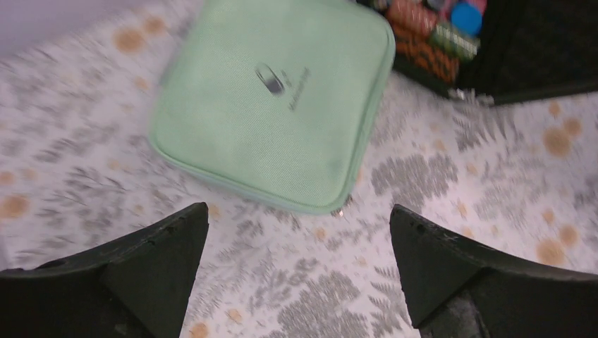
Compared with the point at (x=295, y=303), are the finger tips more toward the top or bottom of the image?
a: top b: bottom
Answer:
a
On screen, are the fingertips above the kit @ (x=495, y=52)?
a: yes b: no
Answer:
b
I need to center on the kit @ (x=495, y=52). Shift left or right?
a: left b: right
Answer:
b
